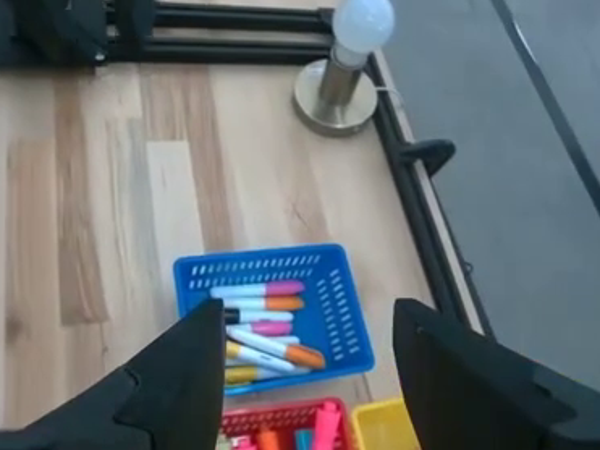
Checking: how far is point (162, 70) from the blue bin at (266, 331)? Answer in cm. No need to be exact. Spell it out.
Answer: Thirty-one centimetres.
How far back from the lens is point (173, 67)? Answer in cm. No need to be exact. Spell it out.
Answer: Fifty-eight centimetres.
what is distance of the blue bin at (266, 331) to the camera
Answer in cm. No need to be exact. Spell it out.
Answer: Forty-seven centimetres.
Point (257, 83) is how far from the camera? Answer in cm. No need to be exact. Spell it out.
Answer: Sixty-one centimetres.
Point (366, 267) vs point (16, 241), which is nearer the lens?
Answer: Point (16, 241).
